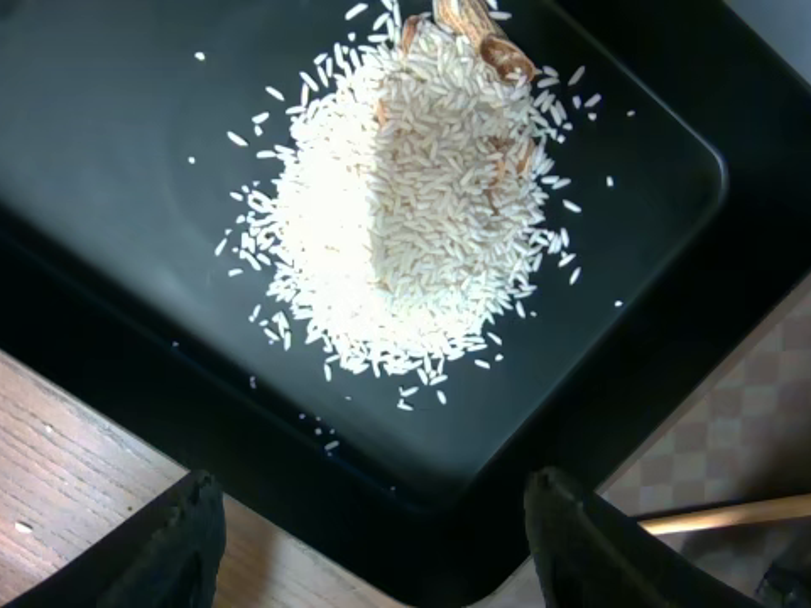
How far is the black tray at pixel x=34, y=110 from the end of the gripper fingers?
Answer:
16.6 cm
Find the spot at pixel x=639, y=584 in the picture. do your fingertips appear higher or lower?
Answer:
higher
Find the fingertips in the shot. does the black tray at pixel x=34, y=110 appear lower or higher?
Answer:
higher
